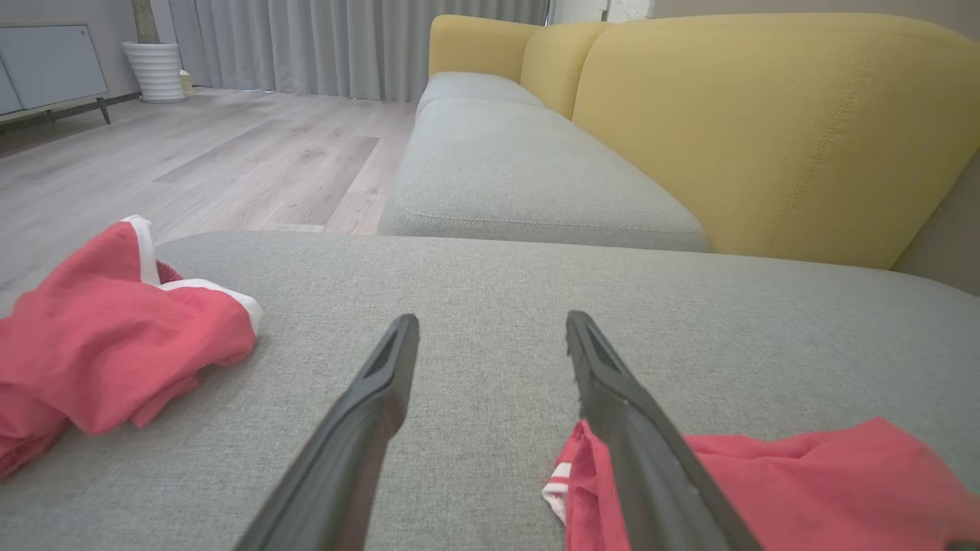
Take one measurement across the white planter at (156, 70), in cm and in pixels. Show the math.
True size ~ 28.8 cm
Opposite edges: (135, 74), (180, 66)
Size in pixels = sqrt((180 - 135)**2 + (74 - 66)**2) = 46 px
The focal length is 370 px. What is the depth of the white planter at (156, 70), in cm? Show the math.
Depth = focal length * true size / size in pixels = 370 * 28.8 / 46 = 231.7 cm
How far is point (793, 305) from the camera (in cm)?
35.2
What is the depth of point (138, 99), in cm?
251.7
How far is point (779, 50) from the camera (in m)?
0.580
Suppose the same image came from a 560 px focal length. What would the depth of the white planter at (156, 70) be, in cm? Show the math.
Depth = focal length * true size / size in pixels = 560 * 28.8 / 46 = 350.6 cm
